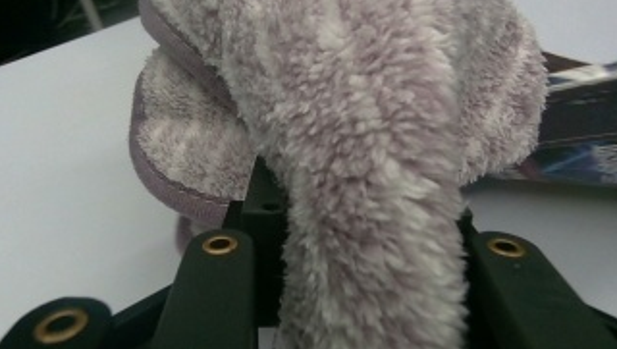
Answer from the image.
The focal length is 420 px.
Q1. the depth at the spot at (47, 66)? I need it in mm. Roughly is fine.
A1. Approximately 319 mm.

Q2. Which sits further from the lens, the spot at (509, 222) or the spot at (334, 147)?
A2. The spot at (509, 222) is the more distant one.

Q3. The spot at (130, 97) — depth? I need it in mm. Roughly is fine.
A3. About 285 mm from the camera.

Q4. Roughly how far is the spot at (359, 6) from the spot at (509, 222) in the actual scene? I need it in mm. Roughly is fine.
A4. Best guess: 155 mm.

